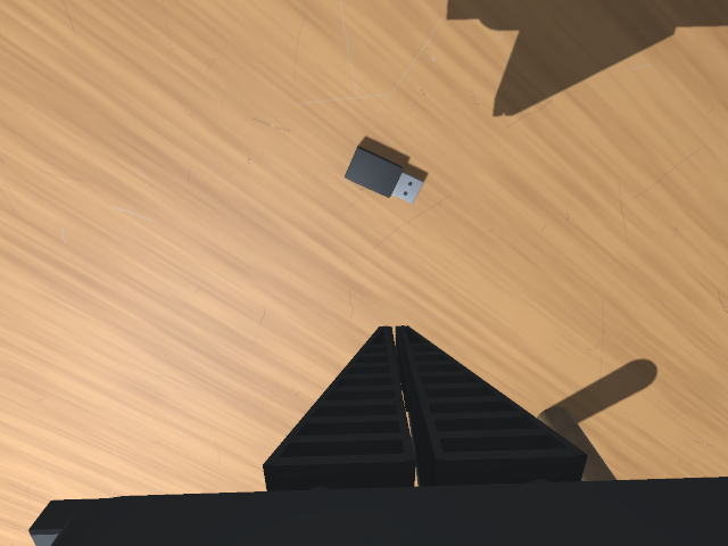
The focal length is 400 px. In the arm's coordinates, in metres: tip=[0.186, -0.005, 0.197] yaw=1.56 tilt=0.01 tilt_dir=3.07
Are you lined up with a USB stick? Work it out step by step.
USB stick: at (382, 175)
Going straight down, the gripper lands at: (377, 239)
Gap right in the picture ≈ 0.002 m
Gap up in the picture ≈ 0.035 m
Picture right, in the arm's axes = (cos(yaw), sin(yaw)) = (cos(1.56), sin(1.56)) = (0.011, 1.000)
Picture up, in the arm's axes = (-sin(yaw), cos(yaw)) = (-1.000, 0.011)
Move = gap right × picture right + gap up × picture up = 0.002 × (0.011, 1.000) + 0.035 × (-1.000, 0.011) = (-0.035, 0.002) m
Goal = tip + move = (0.186, -0.005) + (-0.035, 0.002) = (0.151, -0.003) m
Length of the move = √((-0.035)² + 0.002²) = 0.035 m
Lined up (within 0.02 m)? 0.035 ≥ 0.02, so no
